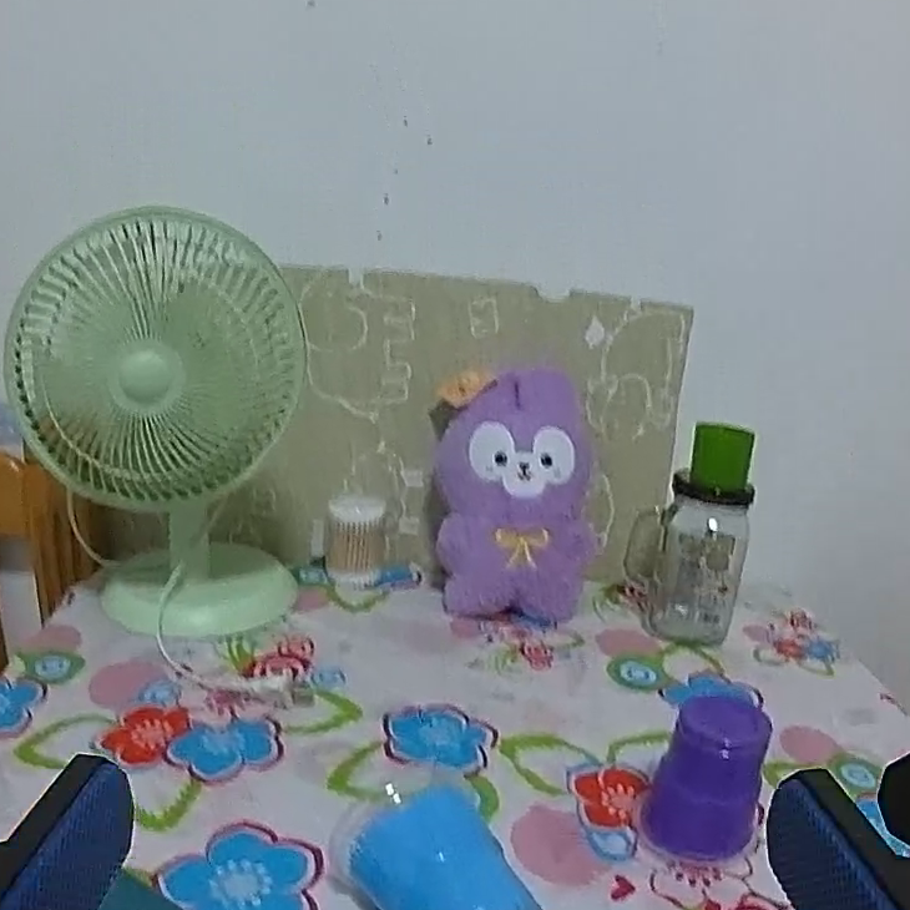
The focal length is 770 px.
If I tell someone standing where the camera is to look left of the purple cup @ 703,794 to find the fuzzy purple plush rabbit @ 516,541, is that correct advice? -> yes
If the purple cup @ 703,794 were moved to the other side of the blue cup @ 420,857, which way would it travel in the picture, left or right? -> left
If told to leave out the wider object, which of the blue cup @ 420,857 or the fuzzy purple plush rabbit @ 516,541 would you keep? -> the blue cup
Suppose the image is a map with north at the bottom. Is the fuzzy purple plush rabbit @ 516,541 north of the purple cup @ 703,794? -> no
